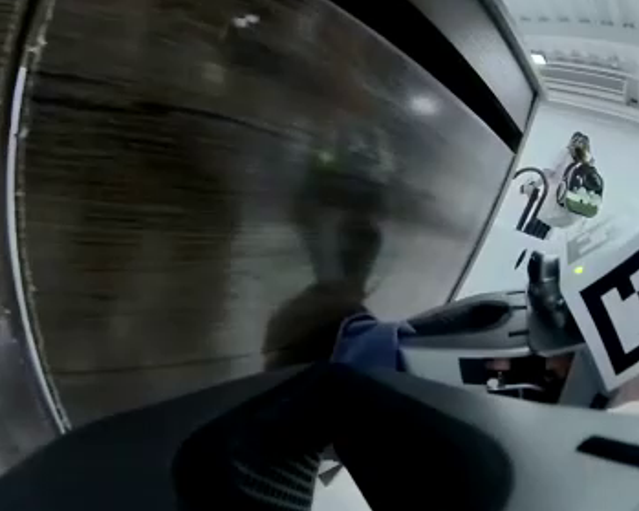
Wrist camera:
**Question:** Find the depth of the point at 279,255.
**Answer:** 0.149 meters

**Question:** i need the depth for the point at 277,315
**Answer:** 0.171 meters

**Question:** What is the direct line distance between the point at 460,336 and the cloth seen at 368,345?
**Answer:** 0.062 meters

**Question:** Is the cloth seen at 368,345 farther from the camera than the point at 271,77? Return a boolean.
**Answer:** True

